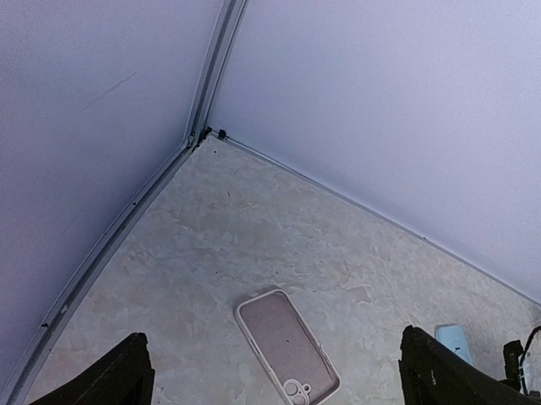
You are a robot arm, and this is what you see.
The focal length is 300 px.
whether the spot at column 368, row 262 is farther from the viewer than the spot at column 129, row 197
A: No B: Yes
B
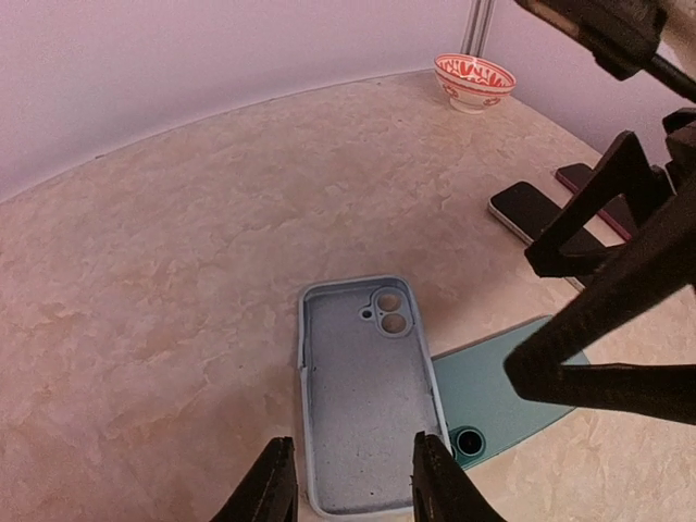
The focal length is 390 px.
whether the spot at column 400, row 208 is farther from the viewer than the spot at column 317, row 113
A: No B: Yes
A
